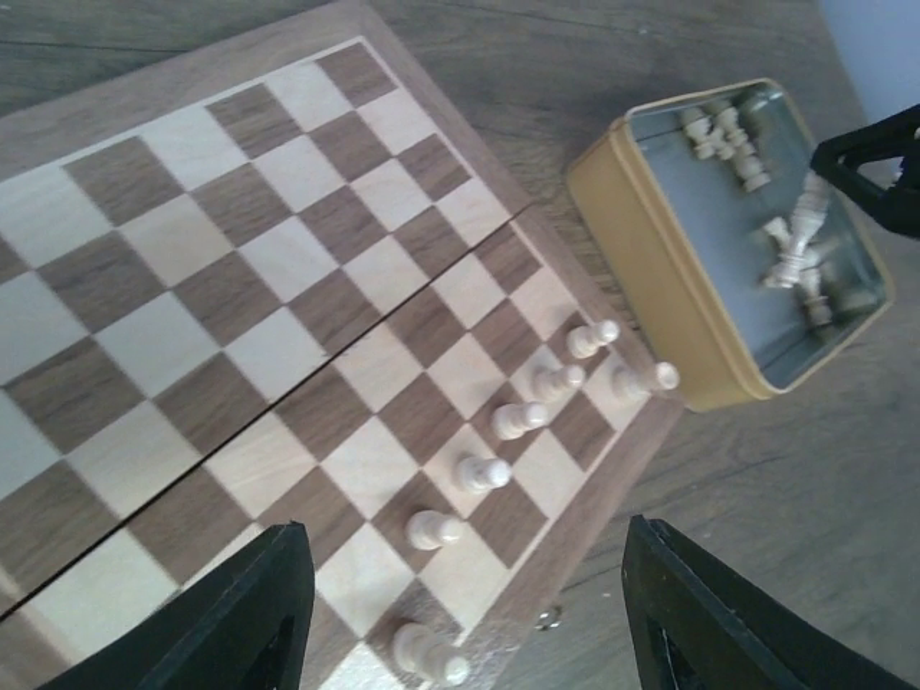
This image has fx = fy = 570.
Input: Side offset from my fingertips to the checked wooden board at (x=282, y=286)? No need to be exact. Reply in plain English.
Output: Around 8 centimetres left.
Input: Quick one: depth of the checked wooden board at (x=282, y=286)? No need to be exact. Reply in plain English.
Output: It's 23 centimetres away.
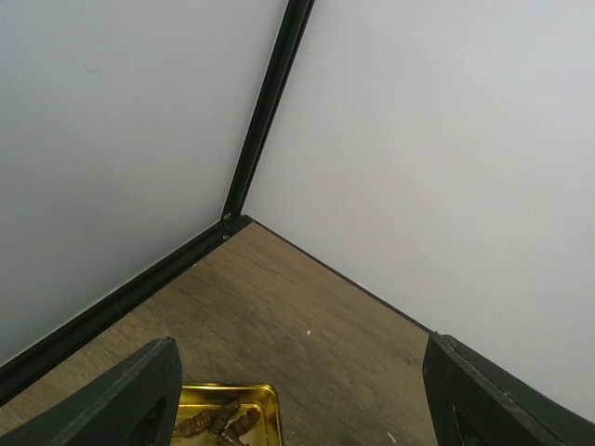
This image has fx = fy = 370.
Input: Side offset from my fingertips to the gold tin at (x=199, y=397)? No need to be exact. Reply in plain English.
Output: Around 12 centimetres left.
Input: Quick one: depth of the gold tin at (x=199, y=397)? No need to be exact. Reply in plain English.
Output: It's 41 centimetres away.
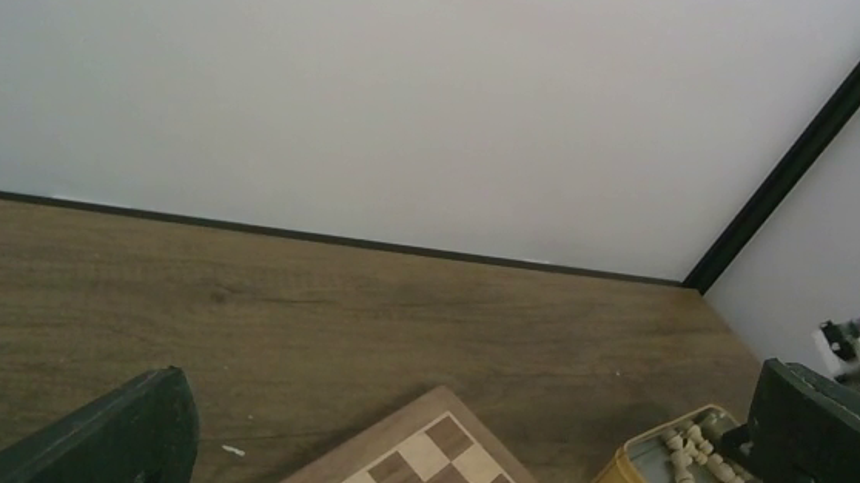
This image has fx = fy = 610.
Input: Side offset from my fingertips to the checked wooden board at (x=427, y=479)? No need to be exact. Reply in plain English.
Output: Around 3 centimetres left.
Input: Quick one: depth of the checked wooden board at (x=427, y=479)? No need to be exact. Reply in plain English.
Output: It's 43 centimetres away.
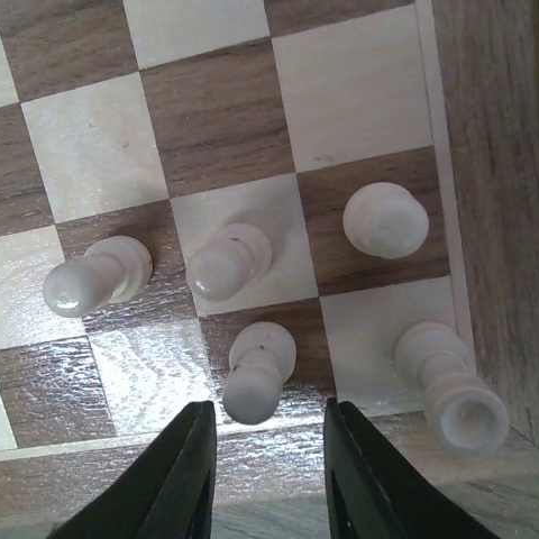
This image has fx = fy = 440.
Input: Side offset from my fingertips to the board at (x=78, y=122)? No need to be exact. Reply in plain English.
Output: Around 5 centimetres left.
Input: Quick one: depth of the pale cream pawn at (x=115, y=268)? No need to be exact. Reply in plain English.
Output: It's 9 centimetres away.
